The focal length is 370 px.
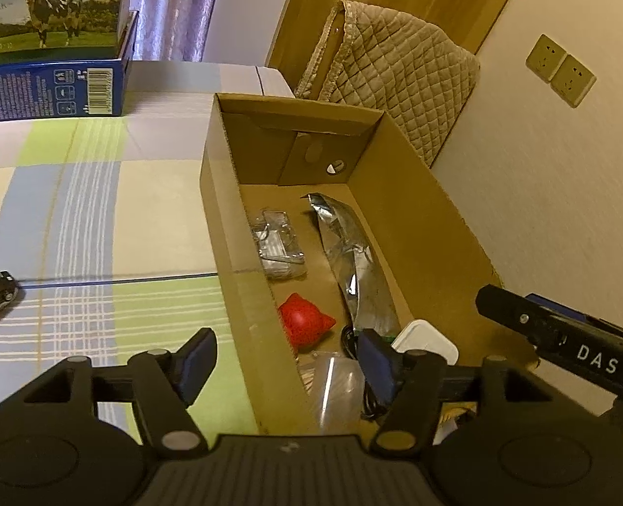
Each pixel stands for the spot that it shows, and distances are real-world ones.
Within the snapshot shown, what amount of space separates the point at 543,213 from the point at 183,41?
4.564 ft

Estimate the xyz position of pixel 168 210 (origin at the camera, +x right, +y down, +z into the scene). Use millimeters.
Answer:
(-162, -48, 393)

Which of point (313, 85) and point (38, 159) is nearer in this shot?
point (38, 159)

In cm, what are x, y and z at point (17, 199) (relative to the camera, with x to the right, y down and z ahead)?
(-33.6, -6.1, 32.1)

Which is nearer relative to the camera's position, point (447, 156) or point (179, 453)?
point (179, 453)

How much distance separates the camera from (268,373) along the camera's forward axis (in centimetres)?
24.1

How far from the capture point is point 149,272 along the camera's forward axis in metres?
0.34

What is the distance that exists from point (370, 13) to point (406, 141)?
0.36 metres

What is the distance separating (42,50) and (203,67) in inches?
12.79

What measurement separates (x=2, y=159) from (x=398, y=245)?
1.712 ft

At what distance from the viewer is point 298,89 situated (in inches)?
28.07

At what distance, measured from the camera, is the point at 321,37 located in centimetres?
63.1

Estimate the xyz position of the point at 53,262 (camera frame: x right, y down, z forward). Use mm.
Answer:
(-258, 10, 304)

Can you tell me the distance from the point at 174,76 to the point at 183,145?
0.20m

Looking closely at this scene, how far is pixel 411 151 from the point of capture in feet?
1.30

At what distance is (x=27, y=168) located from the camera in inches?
13.67

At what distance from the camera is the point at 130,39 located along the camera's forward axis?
441mm

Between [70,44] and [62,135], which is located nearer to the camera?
[70,44]

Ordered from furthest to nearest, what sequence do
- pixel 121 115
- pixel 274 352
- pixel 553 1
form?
1. pixel 553 1
2. pixel 121 115
3. pixel 274 352

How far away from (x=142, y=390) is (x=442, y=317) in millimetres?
353

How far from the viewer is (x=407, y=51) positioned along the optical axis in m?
0.67

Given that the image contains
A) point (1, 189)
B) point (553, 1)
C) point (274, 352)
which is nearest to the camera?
point (274, 352)

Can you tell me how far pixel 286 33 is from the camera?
2.027ft
